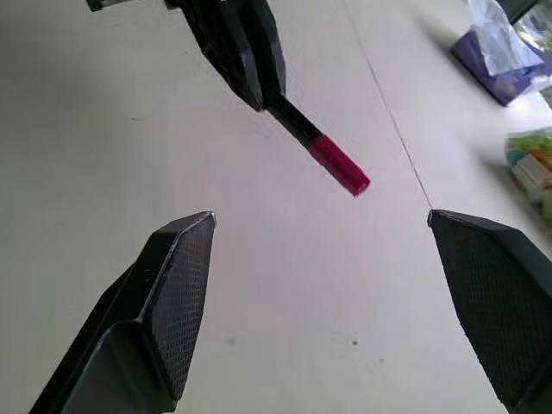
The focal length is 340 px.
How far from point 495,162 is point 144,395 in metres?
0.484

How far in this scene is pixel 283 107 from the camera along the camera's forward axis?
147 millimetres

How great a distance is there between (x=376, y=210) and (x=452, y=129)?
0.731 ft

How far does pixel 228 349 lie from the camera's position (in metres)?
0.177

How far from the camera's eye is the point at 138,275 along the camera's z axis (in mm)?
66

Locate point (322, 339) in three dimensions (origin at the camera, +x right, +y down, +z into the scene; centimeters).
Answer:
(3.0, 8.1, 20.4)

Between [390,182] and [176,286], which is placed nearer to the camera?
[176,286]

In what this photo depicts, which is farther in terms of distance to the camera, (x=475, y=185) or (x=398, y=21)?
(x=398, y=21)

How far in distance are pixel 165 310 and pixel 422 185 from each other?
32.1 cm

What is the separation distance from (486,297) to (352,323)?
155mm

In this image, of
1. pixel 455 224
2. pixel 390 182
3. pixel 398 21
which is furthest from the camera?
pixel 398 21

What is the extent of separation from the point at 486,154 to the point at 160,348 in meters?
0.478

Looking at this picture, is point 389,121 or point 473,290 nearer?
point 473,290

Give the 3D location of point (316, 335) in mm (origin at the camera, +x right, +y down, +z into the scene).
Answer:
(27, 78, 204)

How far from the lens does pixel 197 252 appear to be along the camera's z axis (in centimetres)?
8.6

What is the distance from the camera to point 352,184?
133mm

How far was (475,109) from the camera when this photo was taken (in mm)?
493

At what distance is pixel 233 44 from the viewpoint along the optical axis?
5.48 inches

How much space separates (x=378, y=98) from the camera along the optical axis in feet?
1.282

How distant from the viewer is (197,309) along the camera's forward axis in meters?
0.084

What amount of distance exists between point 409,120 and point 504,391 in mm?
371

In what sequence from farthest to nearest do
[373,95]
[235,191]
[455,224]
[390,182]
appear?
[373,95]
[390,182]
[235,191]
[455,224]

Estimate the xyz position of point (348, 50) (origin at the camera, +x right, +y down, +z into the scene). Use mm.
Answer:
(98, -197, 427)
